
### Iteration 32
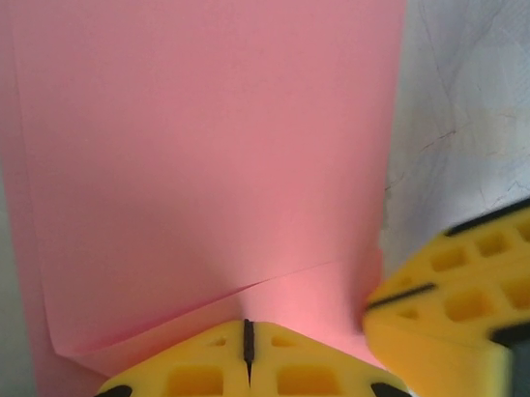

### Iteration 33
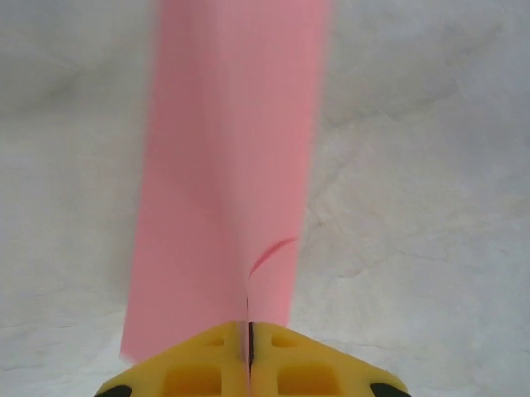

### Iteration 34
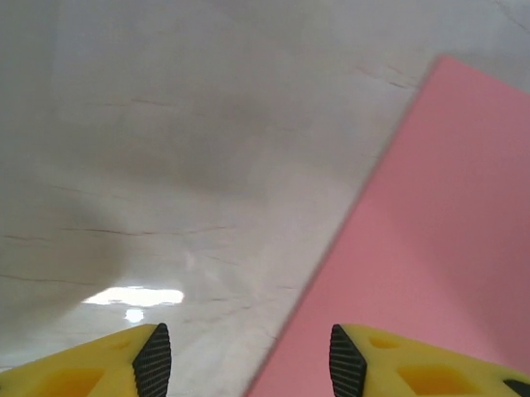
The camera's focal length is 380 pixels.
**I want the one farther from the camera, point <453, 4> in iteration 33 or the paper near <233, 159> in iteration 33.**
point <453, 4> in iteration 33

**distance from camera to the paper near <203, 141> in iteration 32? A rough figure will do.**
8 centimeters

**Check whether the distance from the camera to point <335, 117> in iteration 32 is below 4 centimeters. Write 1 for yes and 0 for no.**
0

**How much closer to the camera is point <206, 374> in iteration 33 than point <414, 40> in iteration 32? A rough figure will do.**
5 centimeters

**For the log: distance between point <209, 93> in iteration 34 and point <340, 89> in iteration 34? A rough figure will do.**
5 centimeters

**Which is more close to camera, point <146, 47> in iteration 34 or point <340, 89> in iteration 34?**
point <146, 47> in iteration 34

